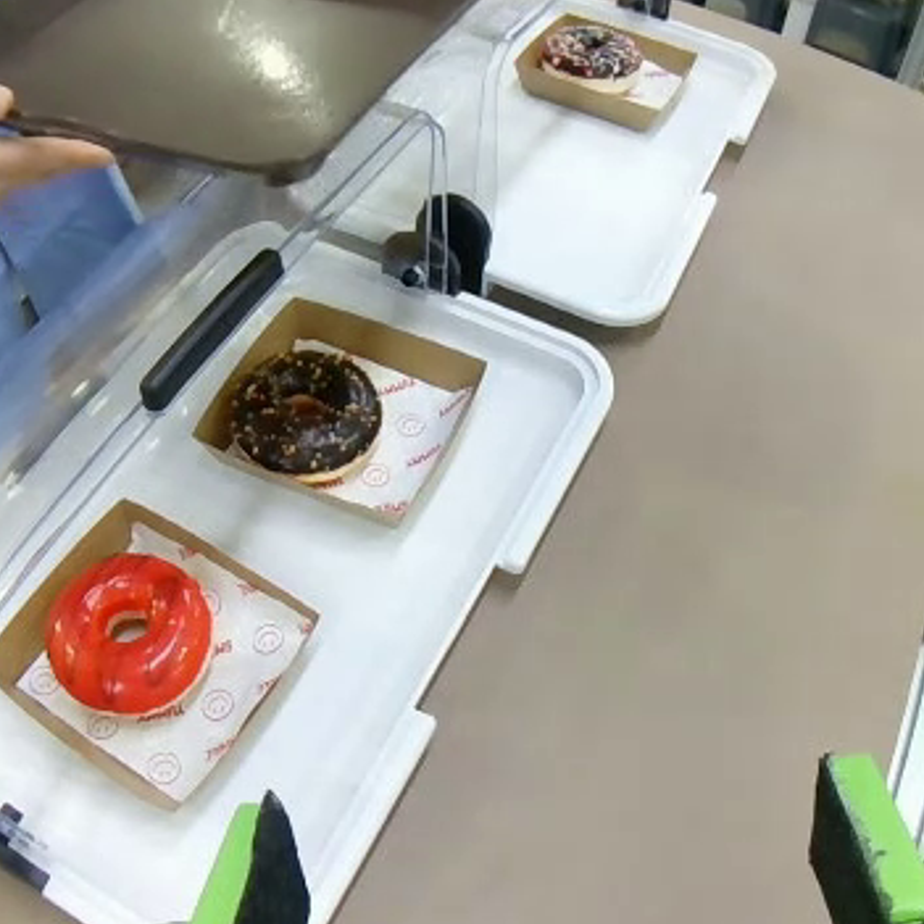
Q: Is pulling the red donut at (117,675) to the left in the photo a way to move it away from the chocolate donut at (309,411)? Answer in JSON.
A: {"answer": "yes"}
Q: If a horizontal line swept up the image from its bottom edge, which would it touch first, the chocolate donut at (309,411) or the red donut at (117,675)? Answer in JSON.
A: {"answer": "the red donut"}
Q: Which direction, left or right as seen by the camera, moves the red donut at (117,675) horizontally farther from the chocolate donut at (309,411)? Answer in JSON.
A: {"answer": "left"}
